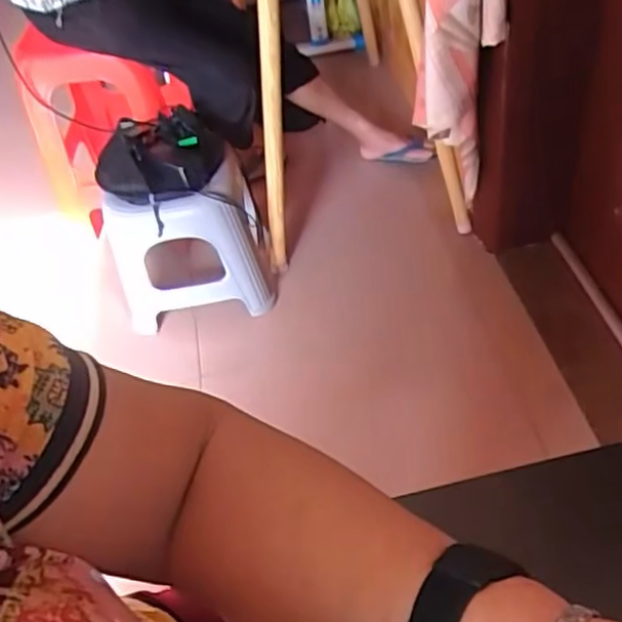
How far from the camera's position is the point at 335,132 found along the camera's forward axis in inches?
74.11

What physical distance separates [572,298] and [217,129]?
874 millimetres

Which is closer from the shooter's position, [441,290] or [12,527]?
[12,527]

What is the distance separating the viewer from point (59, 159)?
63.59 inches

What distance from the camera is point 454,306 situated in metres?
1.605

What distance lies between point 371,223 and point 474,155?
0.484 m

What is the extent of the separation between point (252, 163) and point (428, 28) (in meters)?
0.864

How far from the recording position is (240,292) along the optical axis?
148.1 centimetres

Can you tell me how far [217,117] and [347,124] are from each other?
0.523 metres

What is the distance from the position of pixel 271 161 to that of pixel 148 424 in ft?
3.872

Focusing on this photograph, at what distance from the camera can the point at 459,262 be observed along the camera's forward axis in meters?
1.624

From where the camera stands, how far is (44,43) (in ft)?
4.647

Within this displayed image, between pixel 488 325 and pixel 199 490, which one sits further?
pixel 488 325

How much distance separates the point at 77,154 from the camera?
1738 millimetres

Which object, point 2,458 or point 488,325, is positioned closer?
point 2,458

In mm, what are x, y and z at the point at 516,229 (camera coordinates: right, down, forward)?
(520, -207, 1637)

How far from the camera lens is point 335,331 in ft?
5.484

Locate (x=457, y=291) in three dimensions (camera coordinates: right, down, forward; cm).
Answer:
(36.2, -4.9, 161.5)

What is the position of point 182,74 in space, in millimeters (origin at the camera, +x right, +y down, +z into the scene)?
(-249, -470, 1364)

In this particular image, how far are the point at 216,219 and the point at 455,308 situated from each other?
0.614 meters

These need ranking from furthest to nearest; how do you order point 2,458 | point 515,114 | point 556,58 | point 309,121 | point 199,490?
point 309,121 > point 515,114 > point 556,58 > point 199,490 > point 2,458

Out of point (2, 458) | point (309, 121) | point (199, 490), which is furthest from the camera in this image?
point (309, 121)

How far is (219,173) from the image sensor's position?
135.5cm
